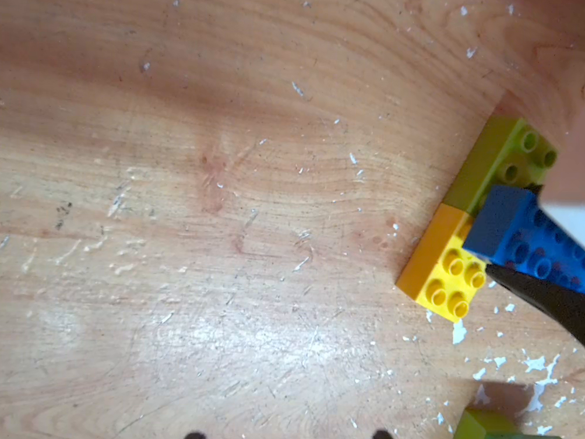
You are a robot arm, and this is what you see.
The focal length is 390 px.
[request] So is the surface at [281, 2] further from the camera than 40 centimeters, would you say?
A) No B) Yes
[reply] A
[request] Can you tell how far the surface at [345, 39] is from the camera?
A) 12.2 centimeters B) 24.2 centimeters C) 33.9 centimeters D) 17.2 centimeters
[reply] D
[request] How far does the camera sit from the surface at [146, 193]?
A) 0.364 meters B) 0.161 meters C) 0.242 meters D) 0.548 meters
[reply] B
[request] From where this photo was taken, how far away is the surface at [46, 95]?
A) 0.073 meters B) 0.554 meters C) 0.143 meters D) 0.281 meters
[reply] C
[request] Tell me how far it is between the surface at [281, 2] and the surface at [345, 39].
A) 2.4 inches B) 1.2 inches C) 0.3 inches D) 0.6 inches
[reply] B
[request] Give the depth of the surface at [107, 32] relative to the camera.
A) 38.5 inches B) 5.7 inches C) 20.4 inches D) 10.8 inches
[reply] B
